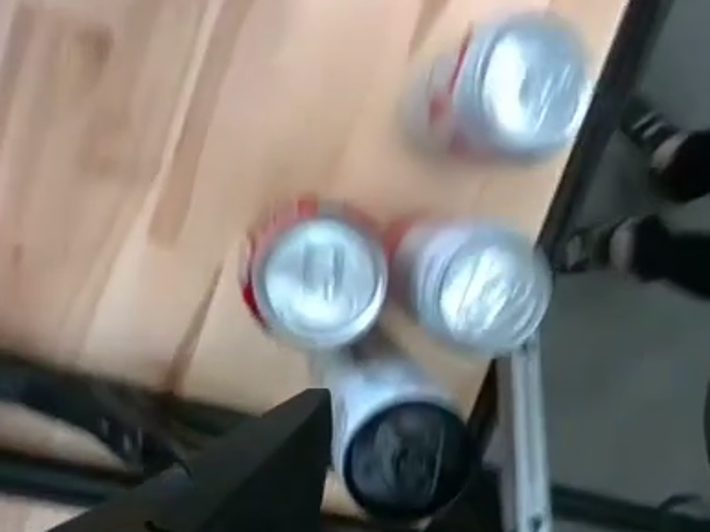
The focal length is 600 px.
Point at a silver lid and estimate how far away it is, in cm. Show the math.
Position in the image: (320, 273)
Opposite edges: (256, 282), (385, 282)
Apparent span = 385 - 256 = 129 px
Actual span ~ 5.2 cm
Depth = focal length * actual span / apparent span = 600 * 5.2 / 129 = 24.2 cm
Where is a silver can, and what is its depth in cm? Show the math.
Position in the image: (497, 104)
Opposite edges: (498, 21), (498, 157)
Apparent span = 157 - 21 = 136 px
Actual span ~ 5.6 cm
Depth = focal length * actual span / apparent span = 600 * 5.6 / 136 = 24.7 cm
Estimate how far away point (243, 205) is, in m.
0.342
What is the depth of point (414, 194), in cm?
37.1
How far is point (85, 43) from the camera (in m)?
0.303
